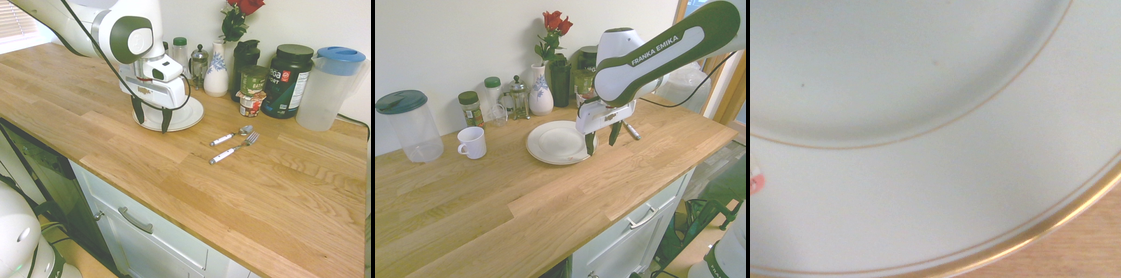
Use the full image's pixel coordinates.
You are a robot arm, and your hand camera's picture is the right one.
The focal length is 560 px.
How far is point (859, 93) from where the picture was taken? -> ~7.5 inches
In this photo, does point (863, 119) lie less than 10 inches from the point the shot was taken from? (yes/no) -> Yes
Next, the distance between point (1060, 93) and point (1089, 101). -> ~0.4 inches
What's the depth of point (1060, 93) in this frame? -> ~7.3 inches
Could you work out the distance between point (955, 43) and point (859, 93)? -> ~1.5 inches
Find the real distance, not the image one, between point (863, 119) and point (819, 231). -> ~1.6 inches
